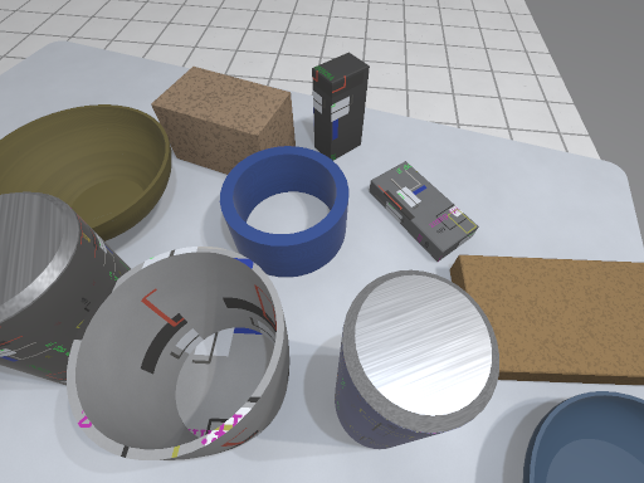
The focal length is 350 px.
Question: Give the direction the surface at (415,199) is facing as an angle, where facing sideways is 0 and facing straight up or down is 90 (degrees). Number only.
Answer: 90

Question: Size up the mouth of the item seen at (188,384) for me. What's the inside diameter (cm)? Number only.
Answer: 7.9

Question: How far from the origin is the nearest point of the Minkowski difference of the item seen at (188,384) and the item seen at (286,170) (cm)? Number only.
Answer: 3.7

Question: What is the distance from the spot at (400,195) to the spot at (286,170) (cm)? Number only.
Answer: 10.0

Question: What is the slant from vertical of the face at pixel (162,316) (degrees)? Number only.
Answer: 4

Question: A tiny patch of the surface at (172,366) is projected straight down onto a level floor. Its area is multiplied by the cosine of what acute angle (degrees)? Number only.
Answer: 83

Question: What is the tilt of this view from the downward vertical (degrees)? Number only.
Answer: 31

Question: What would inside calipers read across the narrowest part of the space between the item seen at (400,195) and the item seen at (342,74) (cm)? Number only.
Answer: 5.1

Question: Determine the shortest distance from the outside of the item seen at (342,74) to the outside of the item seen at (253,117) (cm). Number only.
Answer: 1.9

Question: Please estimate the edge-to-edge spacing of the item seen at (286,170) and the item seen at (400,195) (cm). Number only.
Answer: 3.2

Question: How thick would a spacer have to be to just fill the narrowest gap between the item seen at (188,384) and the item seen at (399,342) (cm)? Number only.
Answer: 2.4

